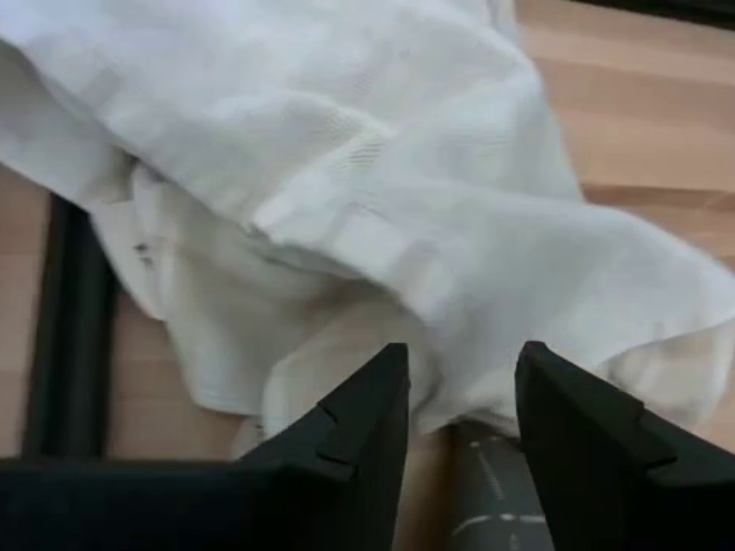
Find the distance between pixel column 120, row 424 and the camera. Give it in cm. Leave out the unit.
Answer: 18.9
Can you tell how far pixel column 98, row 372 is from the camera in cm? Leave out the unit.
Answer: 19.1
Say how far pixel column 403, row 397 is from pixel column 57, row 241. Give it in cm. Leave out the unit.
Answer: 17.8
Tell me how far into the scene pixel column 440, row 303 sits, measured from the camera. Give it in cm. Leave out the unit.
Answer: 15.8
